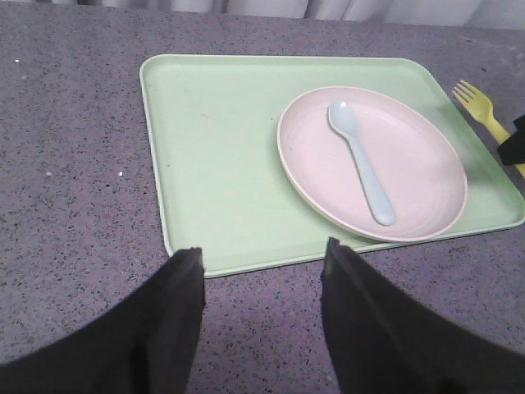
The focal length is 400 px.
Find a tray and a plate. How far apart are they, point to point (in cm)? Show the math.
Tray: pixel (230, 203), depth ≈ 36.3 cm
Plate: pixel (416, 163), depth ≈ 44.1 cm
Difference in the image plane ≈ 20.0 cm
Depth difference = 44.1 - 36.3 = 7.8 cm
Straight-line distance = √(difference in the image plane² + depth difference²) = √(20.0² + 7.8²) = 21.5 cm
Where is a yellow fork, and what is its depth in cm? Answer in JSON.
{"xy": [474, 100], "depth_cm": 43.7}
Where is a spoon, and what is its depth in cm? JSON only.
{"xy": [341, 118], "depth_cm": 44.7}
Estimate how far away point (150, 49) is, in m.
0.47
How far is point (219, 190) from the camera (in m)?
0.37
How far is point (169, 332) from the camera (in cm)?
8.5
